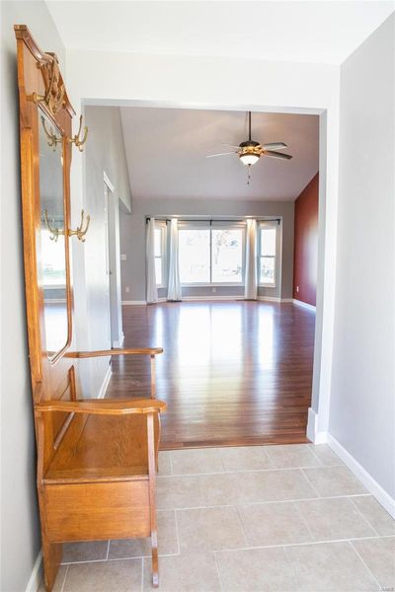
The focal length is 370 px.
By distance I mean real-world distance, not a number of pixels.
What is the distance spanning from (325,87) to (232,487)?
2.40 metres

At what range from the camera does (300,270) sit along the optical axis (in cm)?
877

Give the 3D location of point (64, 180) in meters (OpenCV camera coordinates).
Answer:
(-0.65, -0.57, 1.80)

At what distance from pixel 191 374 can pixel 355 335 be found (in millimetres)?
2096

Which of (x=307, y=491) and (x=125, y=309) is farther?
(x=125, y=309)

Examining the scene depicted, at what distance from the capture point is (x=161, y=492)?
6.43ft

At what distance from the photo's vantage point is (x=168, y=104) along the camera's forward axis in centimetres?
215

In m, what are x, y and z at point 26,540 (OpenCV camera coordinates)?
(-0.62, 0.88, 1.33)

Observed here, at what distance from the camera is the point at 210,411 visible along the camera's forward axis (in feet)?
9.72

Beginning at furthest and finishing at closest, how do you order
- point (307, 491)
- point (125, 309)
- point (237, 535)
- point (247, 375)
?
point (125, 309), point (247, 375), point (307, 491), point (237, 535)

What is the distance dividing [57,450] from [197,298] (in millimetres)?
8286

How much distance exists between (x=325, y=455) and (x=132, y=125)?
558 cm

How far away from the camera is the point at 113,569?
149 cm

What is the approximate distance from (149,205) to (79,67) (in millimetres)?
6745

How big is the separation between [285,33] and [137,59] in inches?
32.0

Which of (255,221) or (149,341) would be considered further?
(255,221)

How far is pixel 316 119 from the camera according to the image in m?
5.87

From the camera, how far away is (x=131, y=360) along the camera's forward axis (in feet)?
14.6

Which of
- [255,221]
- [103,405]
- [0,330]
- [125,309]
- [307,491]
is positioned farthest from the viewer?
[255,221]

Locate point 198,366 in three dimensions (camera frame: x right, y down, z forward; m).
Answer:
(0.02, 0.80, 4.16)

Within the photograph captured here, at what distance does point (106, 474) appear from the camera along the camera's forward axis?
1.34 m

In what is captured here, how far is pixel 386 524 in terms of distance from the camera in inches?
68.2

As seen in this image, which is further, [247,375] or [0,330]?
[247,375]
